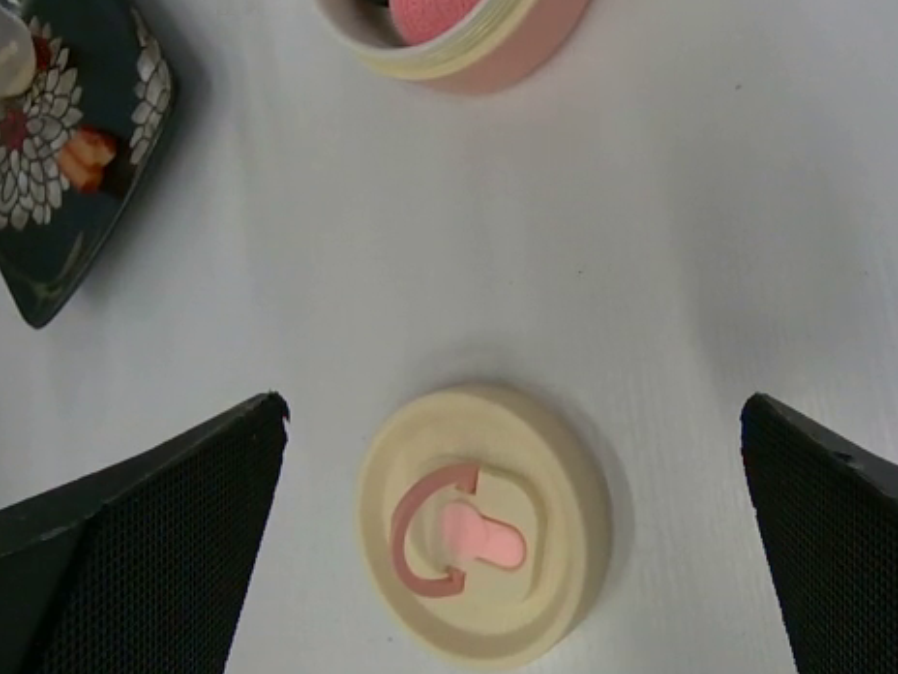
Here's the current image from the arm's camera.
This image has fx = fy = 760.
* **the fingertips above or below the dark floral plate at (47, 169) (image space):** below
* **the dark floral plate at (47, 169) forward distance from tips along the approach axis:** 11 in
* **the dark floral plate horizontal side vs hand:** left
